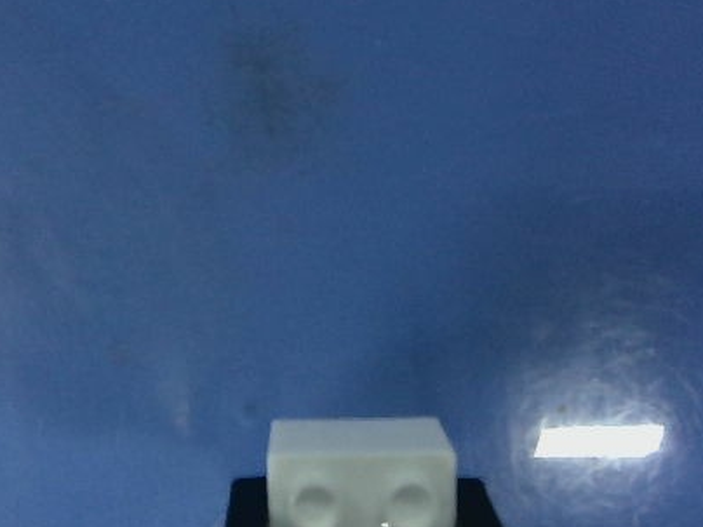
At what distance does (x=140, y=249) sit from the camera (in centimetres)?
16.8

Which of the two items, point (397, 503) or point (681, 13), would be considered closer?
point (397, 503)

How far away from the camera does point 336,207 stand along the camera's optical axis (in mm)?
168

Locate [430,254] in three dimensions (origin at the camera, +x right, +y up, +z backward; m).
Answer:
(0.016, 0.002, -0.170)

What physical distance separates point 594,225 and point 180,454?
0.331ft

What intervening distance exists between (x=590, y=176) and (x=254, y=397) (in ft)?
0.277

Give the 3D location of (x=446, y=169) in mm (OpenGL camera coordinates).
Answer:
(20, 19, -168)

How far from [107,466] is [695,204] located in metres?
0.137

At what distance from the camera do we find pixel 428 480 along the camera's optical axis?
0.431 ft

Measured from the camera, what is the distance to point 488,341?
17.4 cm

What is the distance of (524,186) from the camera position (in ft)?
0.554

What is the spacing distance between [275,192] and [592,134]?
0.066 meters

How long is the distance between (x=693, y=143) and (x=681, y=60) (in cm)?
1.7

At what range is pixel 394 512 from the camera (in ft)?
0.430

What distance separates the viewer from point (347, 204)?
0.552ft

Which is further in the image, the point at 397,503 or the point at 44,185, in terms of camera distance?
the point at 44,185

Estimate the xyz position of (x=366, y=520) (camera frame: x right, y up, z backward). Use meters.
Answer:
(0.002, -0.041, -0.131)

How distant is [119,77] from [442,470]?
0.100 metres

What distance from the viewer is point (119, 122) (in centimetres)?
16.4

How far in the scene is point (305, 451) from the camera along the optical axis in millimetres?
131

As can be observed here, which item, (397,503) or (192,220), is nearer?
(397,503)
